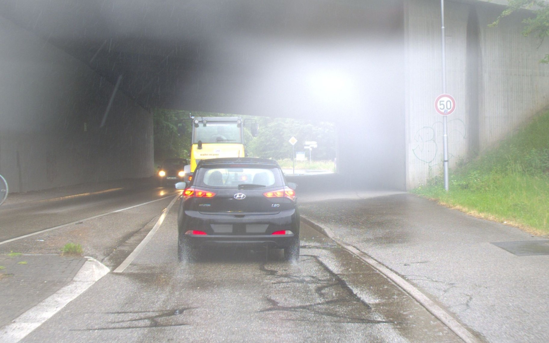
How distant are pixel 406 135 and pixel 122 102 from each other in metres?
26.6

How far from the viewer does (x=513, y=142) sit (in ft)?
114

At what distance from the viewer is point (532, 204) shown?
2180 centimetres

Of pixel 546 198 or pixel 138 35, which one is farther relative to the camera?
pixel 138 35

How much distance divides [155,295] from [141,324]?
185 cm

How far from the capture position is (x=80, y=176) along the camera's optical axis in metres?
47.9

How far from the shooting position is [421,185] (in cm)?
3413

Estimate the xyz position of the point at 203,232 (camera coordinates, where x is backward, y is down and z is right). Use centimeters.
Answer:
(-1378, 80, -95)

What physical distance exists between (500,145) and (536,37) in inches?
169

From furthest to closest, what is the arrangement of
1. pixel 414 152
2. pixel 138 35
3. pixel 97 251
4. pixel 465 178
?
pixel 138 35 → pixel 414 152 → pixel 465 178 → pixel 97 251

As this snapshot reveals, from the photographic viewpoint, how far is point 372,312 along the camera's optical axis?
398 inches

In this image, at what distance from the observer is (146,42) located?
152 ft

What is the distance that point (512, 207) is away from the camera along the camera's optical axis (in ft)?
68.8

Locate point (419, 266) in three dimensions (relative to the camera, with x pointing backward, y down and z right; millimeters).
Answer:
(-13562, 1237, 1906)

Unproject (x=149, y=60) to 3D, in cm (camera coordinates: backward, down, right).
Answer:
(-5483, -589, -665)

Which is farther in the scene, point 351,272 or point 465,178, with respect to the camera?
point 465,178

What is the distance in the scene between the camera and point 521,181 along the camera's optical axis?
2604 cm

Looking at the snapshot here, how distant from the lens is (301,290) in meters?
13.7

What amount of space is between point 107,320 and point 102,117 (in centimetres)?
4454

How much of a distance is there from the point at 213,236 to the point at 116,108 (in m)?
44.6

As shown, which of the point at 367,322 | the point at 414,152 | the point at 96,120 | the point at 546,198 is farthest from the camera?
the point at 96,120

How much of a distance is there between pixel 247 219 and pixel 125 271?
5.73ft

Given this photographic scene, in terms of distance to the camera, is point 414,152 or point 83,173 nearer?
point 414,152
